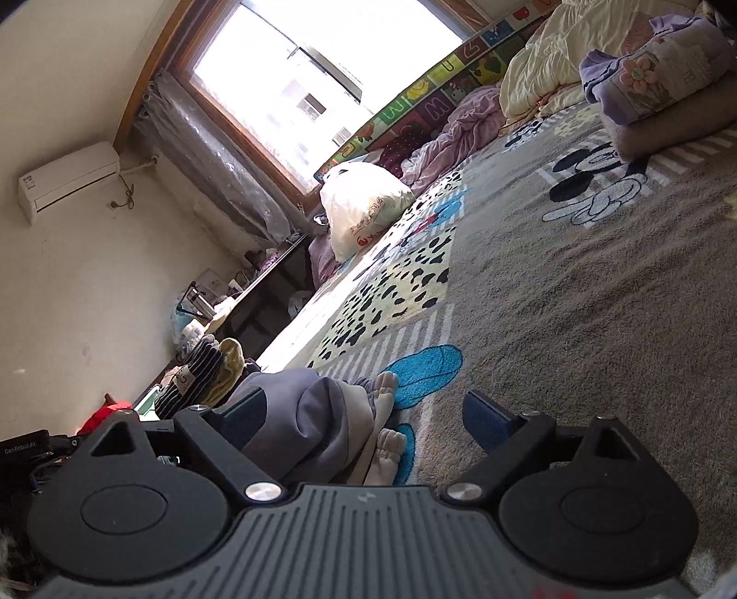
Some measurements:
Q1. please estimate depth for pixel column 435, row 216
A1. 30.1in.

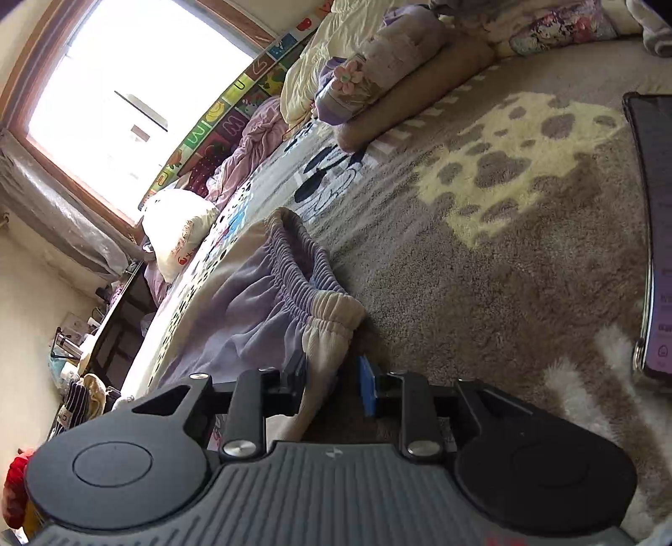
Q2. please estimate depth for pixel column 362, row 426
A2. 5.6in.

